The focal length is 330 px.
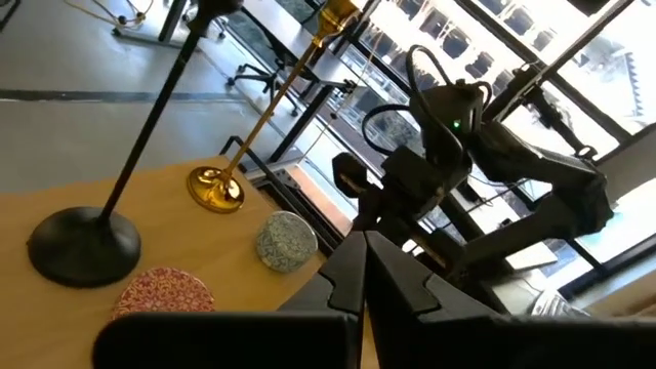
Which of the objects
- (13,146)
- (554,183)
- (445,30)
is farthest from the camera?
(445,30)

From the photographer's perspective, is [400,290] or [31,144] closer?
[400,290]

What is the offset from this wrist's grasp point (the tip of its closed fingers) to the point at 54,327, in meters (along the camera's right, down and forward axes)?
(-0.179, 0.067, 0.092)

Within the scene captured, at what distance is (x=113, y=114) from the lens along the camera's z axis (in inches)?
68.28

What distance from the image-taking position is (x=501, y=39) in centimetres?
274.5

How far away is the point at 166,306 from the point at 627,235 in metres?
3.72

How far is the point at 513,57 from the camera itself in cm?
275.3

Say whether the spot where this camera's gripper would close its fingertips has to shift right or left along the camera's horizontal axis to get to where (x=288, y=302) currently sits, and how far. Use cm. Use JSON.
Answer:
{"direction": "left", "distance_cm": 1.8}

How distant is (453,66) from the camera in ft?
9.62

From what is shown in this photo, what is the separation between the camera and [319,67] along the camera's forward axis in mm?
1942

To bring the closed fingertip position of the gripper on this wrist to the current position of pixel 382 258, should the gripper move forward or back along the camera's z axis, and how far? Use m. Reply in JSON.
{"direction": "back", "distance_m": 0.026}

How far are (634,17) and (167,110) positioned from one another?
335.2 cm

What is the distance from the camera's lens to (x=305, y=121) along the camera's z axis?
219.9 centimetres

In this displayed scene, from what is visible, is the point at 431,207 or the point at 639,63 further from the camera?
the point at 639,63

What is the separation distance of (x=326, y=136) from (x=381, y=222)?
9.630 feet

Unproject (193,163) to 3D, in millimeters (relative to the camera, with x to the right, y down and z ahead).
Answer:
(-159, -28, 382)

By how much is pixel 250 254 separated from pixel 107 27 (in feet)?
8.73

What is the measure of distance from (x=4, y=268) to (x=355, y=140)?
320.0 centimetres

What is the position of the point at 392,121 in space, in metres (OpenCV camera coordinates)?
(0.583, -0.636, 3.179)

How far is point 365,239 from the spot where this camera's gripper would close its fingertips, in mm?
13

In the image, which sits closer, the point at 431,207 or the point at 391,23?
the point at 431,207

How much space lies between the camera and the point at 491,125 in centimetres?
40.2

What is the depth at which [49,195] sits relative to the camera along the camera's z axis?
0.25 meters

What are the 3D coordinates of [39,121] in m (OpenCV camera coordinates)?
(-1.271, -0.290, 1.429)

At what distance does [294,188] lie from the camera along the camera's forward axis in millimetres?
728

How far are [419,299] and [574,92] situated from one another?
10.890ft

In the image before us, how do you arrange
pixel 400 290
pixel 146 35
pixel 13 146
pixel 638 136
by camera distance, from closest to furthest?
pixel 400 290 < pixel 638 136 < pixel 13 146 < pixel 146 35
